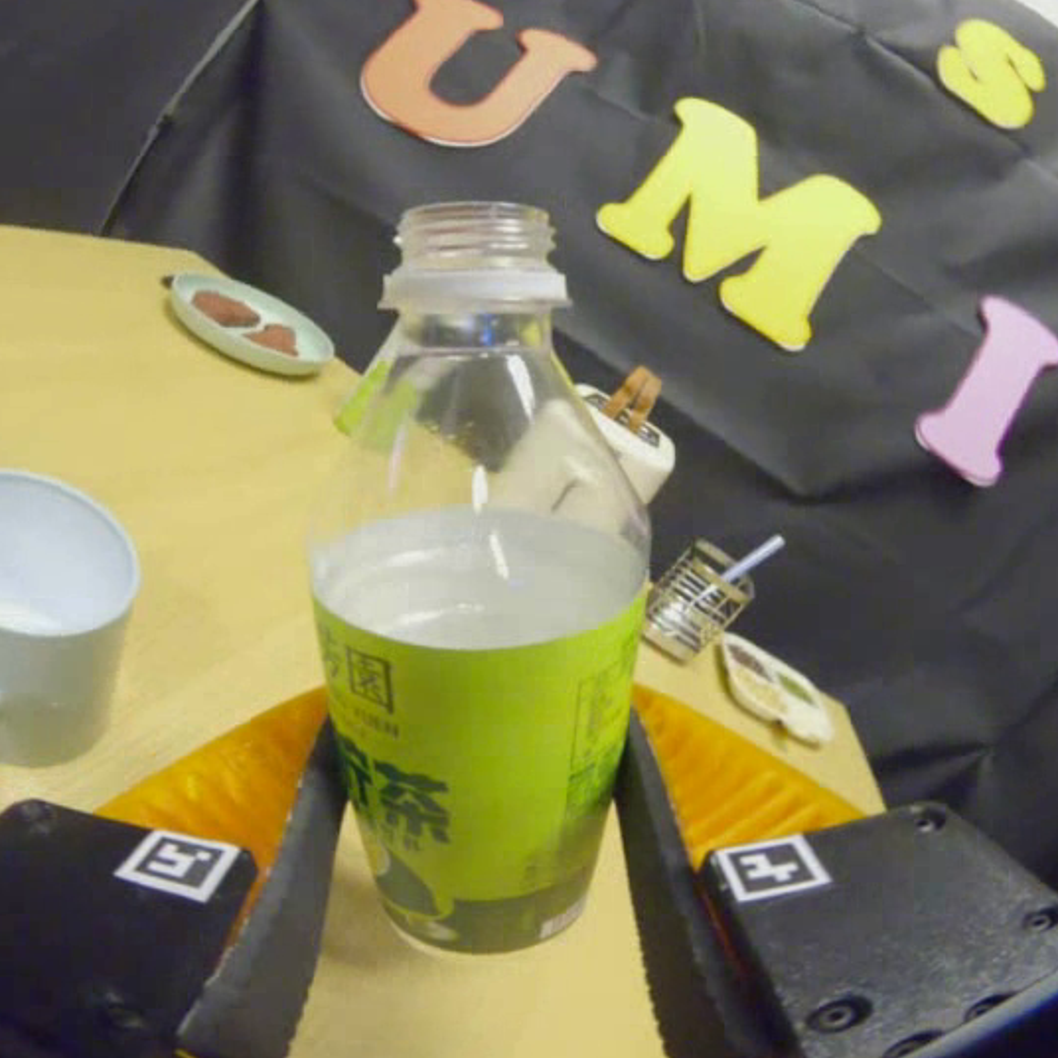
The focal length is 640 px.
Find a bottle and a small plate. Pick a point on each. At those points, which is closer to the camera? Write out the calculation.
Bottle: pixel (476, 549), depth ~ 9.9 cm
Small plate: pixel (229, 338), depth ~ 63.4 cm
Comparison: 9.9 < 63.4
Closer: bottle
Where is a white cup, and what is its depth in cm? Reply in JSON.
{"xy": [28, 687], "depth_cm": 14.1}
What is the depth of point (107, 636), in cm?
16.3
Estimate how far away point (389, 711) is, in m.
0.099
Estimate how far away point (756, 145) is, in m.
0.739
